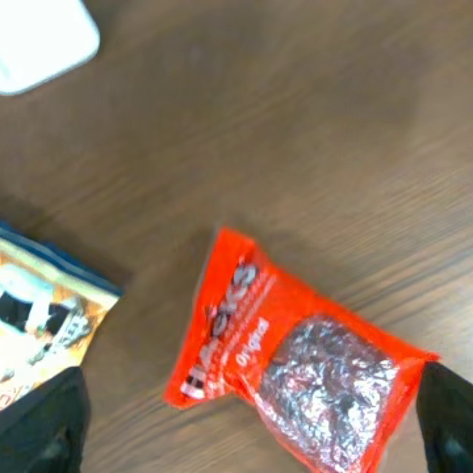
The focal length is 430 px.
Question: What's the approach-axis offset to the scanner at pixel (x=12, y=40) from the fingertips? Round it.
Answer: Something like 9 inches.

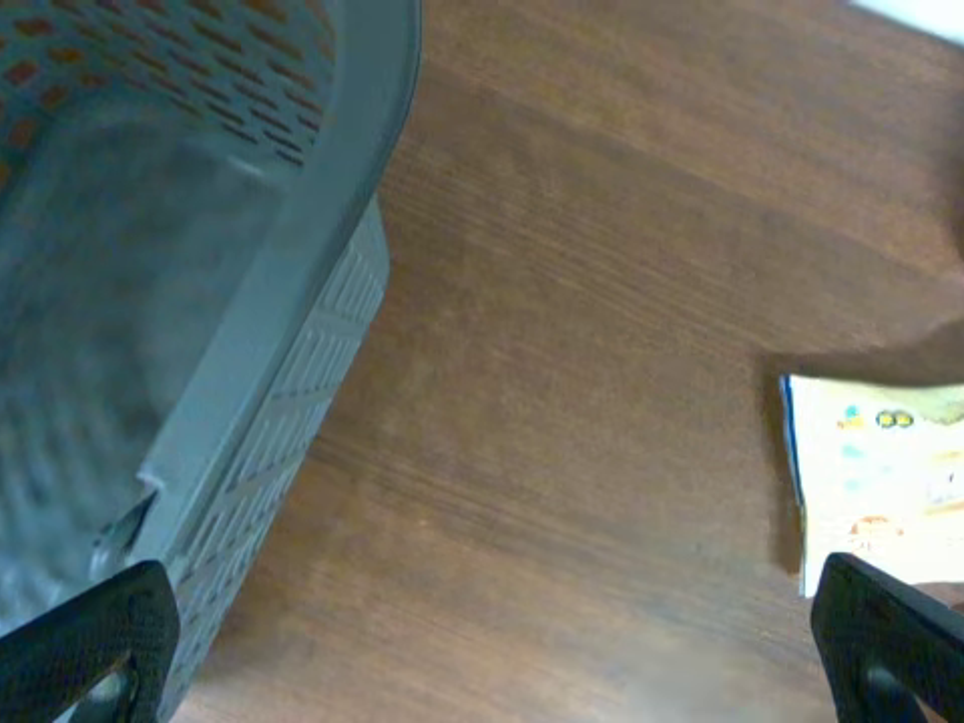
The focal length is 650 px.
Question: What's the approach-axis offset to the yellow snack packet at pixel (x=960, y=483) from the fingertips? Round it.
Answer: Something like 10 inches.

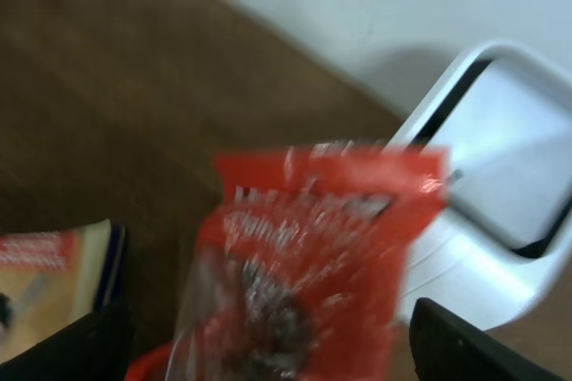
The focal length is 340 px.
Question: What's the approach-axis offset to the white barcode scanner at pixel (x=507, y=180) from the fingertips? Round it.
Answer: Something like 3 inches.

